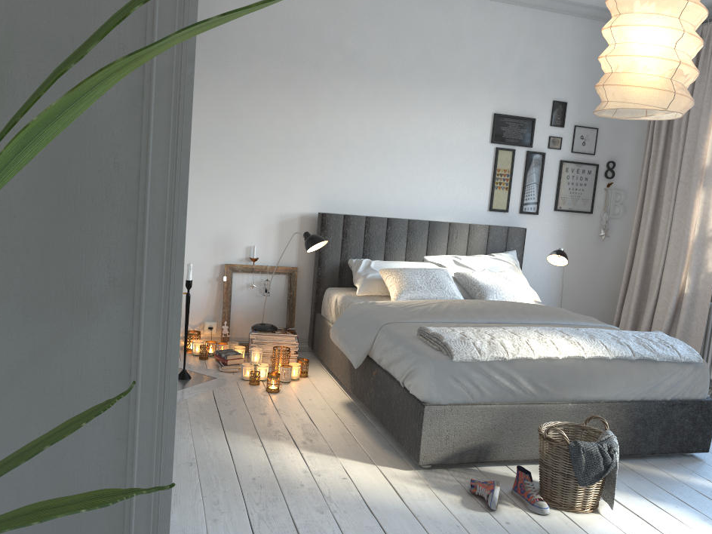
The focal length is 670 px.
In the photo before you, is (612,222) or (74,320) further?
(612,222)

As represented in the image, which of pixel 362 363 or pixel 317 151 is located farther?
pixel 317 151

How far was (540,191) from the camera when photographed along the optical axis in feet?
17.9

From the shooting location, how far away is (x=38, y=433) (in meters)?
1.03

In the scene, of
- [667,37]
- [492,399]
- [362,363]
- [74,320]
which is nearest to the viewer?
[74,320]

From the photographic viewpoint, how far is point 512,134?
5.31m

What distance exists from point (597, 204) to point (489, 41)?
1.65 m

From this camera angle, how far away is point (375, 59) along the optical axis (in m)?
4.92

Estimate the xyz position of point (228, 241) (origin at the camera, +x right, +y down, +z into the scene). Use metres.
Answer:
(-0.91, -0.18, 4.79)

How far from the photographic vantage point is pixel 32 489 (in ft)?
3.42

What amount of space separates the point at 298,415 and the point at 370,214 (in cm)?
194

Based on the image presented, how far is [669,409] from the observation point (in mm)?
3363

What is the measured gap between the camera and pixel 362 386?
3792 millimetres

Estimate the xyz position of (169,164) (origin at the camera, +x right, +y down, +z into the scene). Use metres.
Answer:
(-0.29, -0.16, 1.03)

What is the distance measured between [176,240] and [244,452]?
2.21 metres

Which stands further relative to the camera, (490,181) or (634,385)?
(490,181)

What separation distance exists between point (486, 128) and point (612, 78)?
2.97m

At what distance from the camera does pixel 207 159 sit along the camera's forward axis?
4.67 m

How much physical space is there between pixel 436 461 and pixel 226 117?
9.29 feet

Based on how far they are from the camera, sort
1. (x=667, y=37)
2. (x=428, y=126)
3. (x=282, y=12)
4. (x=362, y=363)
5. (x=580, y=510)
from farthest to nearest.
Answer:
(x=428, y=126), (x=282, y=12), (x=362, y=363), (x=580, y=510), (x=667, y=37)

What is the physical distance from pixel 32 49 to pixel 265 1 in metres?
0.57

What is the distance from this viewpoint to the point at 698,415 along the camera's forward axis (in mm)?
3422

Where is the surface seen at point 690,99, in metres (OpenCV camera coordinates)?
(1.13, -0.57, 2.26)
